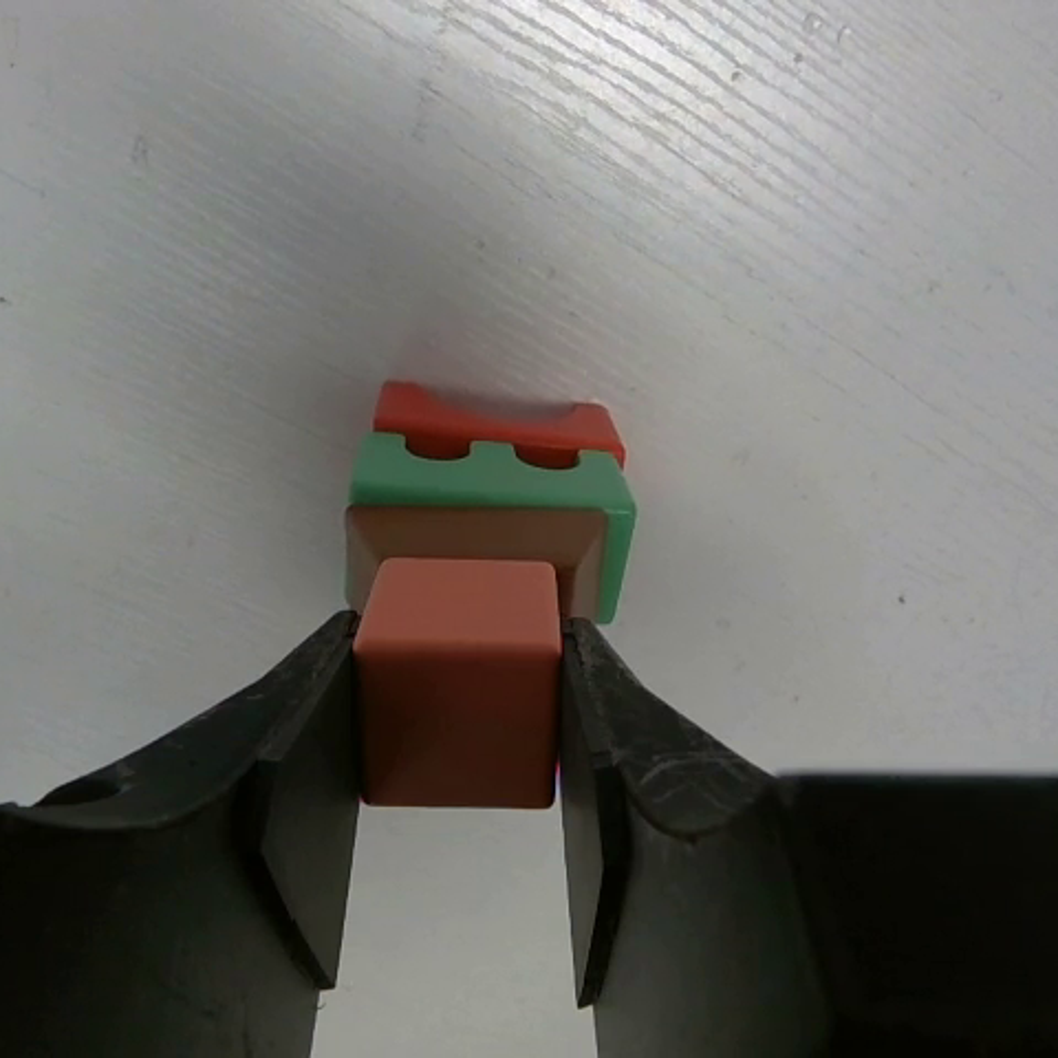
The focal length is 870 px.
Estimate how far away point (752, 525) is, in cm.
24.8
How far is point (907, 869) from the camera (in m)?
0.032
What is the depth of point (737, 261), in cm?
21.2
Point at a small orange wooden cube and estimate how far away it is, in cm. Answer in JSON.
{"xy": [459, 633], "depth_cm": 12.9}
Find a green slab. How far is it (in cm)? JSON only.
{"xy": [490, 474], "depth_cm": 18.2}
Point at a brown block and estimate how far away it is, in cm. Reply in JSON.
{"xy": [563, 538], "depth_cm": 16.8}
